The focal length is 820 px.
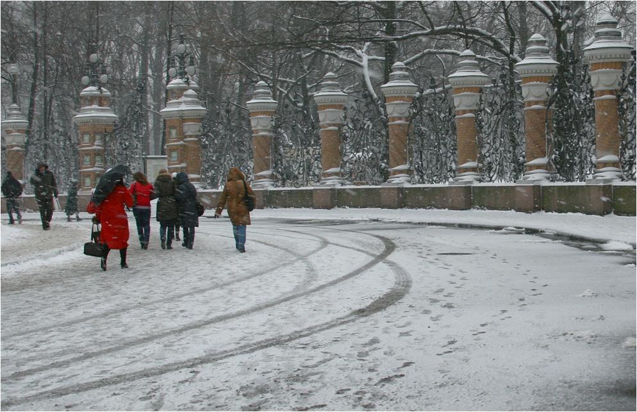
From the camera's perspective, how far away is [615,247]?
12.0 metres

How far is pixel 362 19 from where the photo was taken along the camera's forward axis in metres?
26.8

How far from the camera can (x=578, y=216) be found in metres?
17.0

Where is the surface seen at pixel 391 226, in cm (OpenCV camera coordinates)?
(159, 44, 1761)

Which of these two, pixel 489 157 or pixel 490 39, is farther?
pixel 490 39

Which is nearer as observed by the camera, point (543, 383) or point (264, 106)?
point (543, 383)

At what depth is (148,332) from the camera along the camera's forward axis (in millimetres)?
6797

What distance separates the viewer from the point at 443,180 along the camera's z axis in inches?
866

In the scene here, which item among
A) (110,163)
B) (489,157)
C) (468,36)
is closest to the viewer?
(489,157)

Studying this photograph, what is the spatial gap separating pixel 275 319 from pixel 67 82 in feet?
125

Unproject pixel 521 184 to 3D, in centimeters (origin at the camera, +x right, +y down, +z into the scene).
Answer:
(469, -49, 1878)

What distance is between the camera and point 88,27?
1481 inches

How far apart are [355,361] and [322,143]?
19002 mm

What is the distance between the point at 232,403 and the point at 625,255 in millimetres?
7887

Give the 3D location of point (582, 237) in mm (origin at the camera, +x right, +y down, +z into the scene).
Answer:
(4358, 518, 13438)

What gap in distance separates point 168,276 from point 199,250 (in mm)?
3177

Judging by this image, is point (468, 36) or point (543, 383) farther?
point (468, 36)

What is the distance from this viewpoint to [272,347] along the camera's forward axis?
601 centimetres

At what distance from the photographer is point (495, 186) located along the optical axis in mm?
19656

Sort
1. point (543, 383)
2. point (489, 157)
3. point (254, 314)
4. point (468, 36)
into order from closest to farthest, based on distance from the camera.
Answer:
point (543, 383), point (254, 314), point (489, 157), point (468, 36)

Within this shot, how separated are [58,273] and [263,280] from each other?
302 centimetres

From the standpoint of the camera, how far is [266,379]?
5.11m

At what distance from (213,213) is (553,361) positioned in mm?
20553
